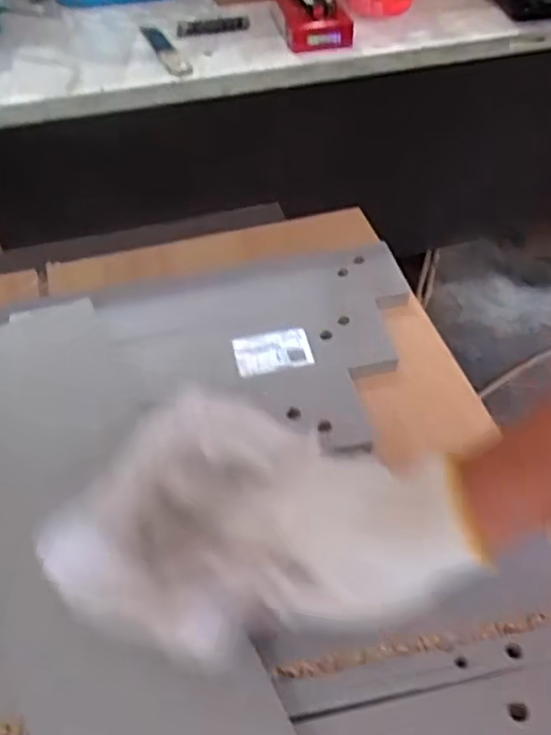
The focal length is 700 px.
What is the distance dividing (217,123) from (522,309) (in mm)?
1103

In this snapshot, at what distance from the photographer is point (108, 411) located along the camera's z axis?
1.638 feet

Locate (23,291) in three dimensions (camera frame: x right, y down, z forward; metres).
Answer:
(-0.226, -0.069, 0.636)

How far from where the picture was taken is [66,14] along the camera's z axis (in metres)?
0.65

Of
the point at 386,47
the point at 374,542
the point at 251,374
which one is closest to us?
the point at 374,542

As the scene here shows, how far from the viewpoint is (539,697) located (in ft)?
1.30

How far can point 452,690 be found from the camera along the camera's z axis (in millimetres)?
400

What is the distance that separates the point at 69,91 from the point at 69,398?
25.2 centimetres

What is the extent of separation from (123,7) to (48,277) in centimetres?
26.7

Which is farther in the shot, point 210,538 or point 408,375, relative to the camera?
point 408,375

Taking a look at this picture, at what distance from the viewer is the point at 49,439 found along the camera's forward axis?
489mm

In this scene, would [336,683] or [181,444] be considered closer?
[336,683]

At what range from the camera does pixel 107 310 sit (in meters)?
0.57

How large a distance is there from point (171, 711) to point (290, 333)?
0.924 feet

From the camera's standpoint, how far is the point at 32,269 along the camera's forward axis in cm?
64.8

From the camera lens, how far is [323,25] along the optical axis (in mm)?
586

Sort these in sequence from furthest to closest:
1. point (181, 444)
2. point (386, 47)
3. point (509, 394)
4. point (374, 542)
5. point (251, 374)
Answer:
point (509, 394) → point (386, 47) → point (251, 374) → point (181, 444) → point (374, 542)

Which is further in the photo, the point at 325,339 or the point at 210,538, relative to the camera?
the point at 325,339

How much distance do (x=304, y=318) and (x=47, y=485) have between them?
0.782 feet

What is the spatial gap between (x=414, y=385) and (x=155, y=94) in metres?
0.32

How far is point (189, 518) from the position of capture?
422 millimetres

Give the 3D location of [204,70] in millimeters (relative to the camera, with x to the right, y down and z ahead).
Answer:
(-60, -250, 578)

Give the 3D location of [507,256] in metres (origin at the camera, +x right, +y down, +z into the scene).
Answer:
(0.522, -0.250, 1.551)
